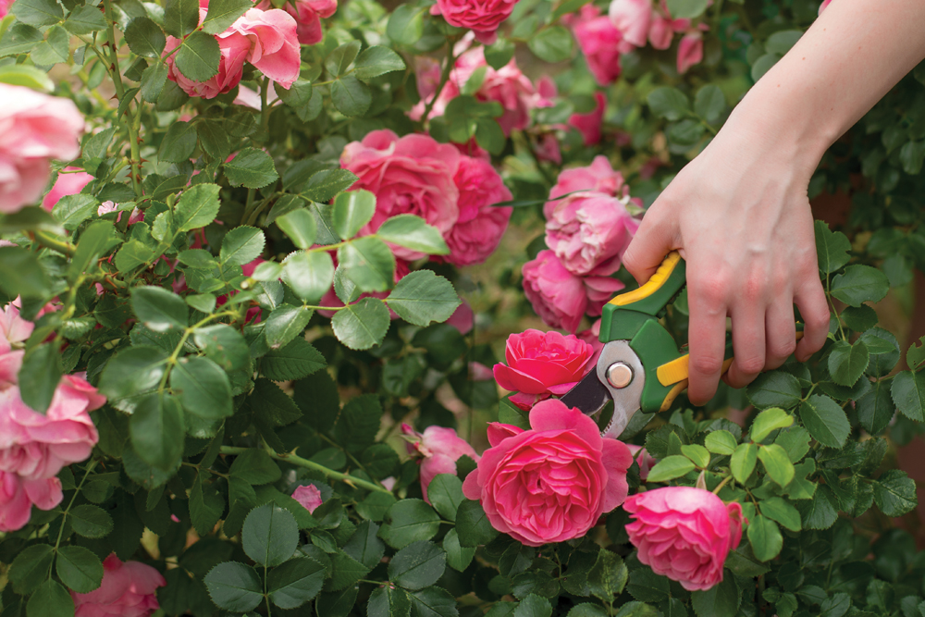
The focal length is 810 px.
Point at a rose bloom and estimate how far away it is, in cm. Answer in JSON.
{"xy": [549, 476], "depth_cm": 41.0}
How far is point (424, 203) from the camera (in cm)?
54.5
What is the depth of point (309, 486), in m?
0.483
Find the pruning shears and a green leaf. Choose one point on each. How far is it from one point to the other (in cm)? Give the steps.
Pruning shears: pixel (639, 352), depth ≈ 44.9 cm
Green leaf: pixel (158, 430), depth ≈ 33.1 cm
Offset across the image ≈ 22.3 cm
Depth offset = 44.9 − 33.1 = 11.8 cm
Total distance = √(offset across the image² + depth offset²) = √(22.3² + 11.8²) = 25.2 cm
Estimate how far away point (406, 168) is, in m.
0.539
